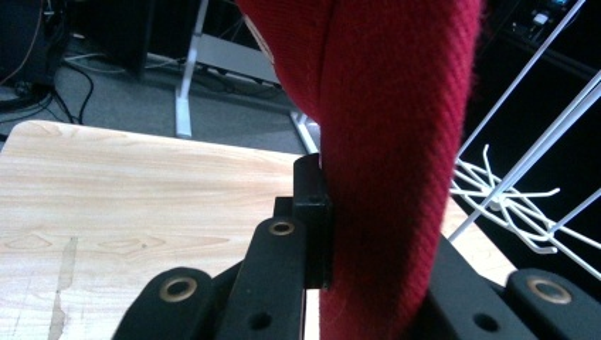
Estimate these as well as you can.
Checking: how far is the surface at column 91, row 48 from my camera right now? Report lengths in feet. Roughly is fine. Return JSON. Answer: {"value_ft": 6}
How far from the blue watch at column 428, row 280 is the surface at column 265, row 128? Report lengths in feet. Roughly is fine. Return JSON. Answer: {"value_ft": null}
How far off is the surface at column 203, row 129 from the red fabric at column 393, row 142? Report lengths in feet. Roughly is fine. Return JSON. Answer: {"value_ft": 5}
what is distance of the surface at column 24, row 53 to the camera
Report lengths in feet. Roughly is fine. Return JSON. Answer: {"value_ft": 4}
